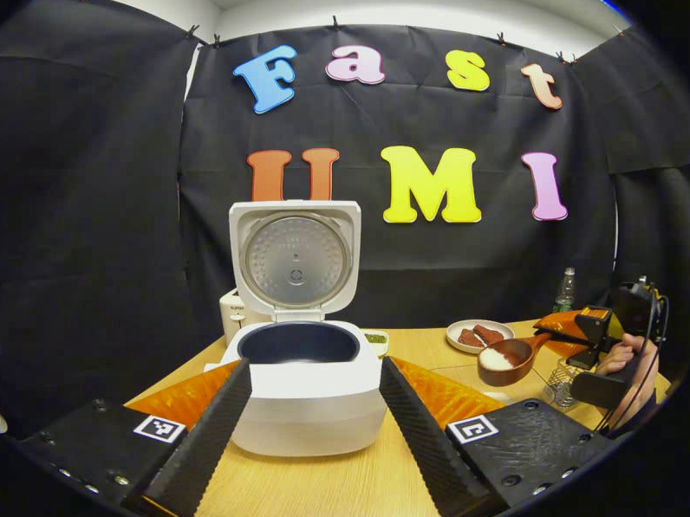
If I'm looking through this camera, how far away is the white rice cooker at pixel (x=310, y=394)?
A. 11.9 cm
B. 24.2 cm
B.
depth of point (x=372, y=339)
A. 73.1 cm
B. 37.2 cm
A.
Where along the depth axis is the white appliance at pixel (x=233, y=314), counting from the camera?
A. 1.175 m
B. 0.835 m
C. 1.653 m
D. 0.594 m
D.
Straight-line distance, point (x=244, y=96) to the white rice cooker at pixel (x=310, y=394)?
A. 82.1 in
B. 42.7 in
B.
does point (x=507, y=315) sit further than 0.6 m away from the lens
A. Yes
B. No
A.
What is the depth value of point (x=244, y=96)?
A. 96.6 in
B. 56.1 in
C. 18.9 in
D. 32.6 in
D.
